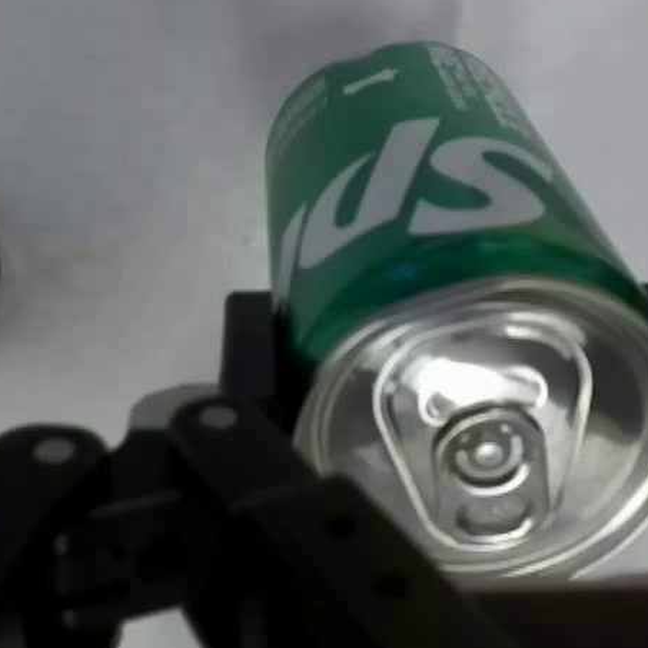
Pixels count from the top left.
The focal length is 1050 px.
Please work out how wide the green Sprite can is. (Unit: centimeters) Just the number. 5.2
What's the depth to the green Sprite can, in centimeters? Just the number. 14.0
